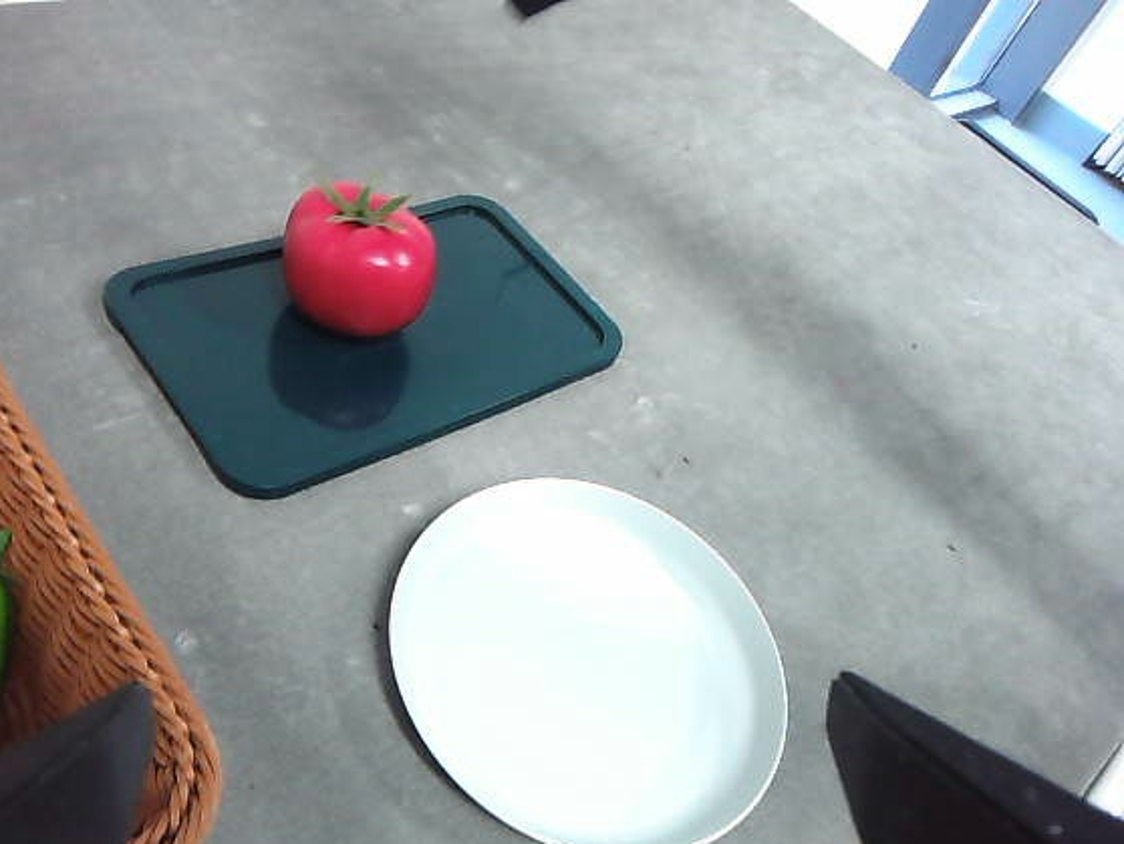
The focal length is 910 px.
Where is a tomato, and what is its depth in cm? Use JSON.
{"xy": [361, 252], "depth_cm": 47.9}
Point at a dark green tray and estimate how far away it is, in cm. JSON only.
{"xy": [289, 403], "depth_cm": 47.8}
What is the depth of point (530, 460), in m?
0.502
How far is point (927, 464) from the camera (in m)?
0.590
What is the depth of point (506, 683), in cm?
40.7
